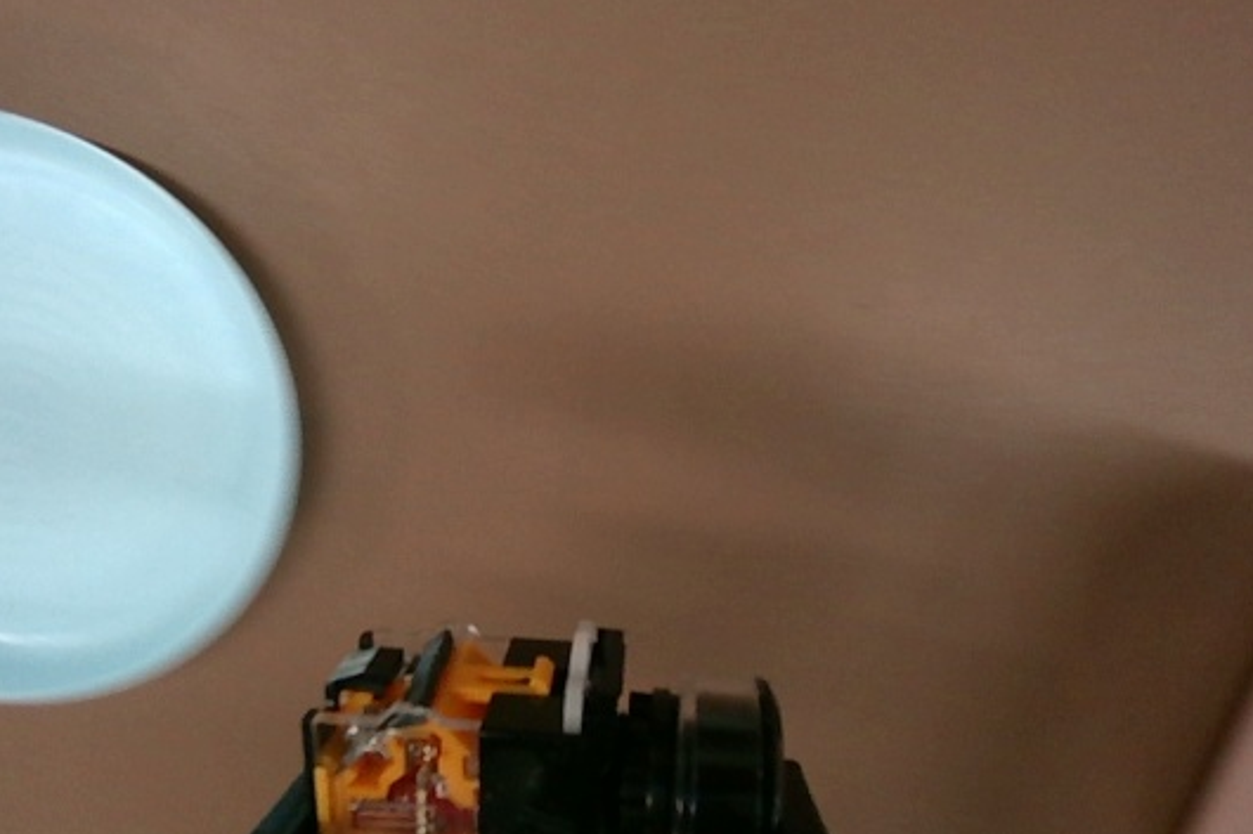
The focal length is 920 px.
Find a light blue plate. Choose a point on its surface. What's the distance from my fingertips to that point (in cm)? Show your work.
Where the fingertips would meet: at (550, 829), depth: about 16.4 cm
Light blue plate: at (72, 426), depth: about 29.3 cm
Ahead = object depth - fingertip depth = 29.3 - 16.4 = 12.9 cm
Right of the fingertips: about -16.3 cm
Down from the fingertips: about -8.0 cm
Total distance = sqrt(ahead^2 + right^2 + down^2) = sqrt(12.9^2 + (-16.3)^2 + (-8.0)^2) = 22.3 cm
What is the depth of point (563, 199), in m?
0.295
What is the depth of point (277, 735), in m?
0.332
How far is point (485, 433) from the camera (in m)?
0.312
